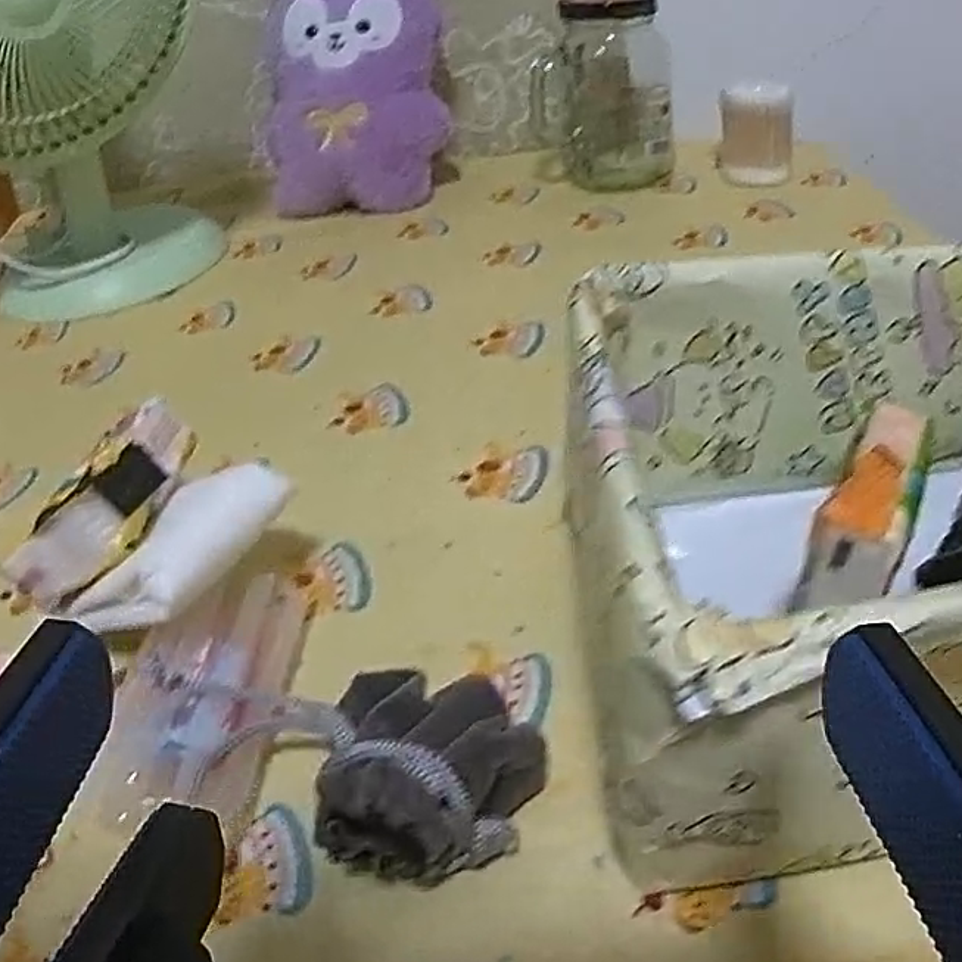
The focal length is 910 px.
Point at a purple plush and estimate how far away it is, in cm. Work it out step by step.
Pixel: (345, 93)
Edge pixels: (270, 78), (439, 64)
Size in pixels = sqrt((439 - 270)^2 + (78 - 64)^2) = 170 px
Physical size: about 12.5 cm
Depth = focal length * physical size / size in pixels = 910 * 12.5 / 170 = 66.9 cm
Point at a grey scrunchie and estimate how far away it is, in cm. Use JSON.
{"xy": [432, 765], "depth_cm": 19.7}
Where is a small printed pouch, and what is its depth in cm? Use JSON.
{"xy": [117, 495], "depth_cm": 26.6}
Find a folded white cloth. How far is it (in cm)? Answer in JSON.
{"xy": [190, 542], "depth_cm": 26.1}
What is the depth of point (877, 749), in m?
0.09
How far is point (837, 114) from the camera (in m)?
0.73
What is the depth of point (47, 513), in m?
0.27
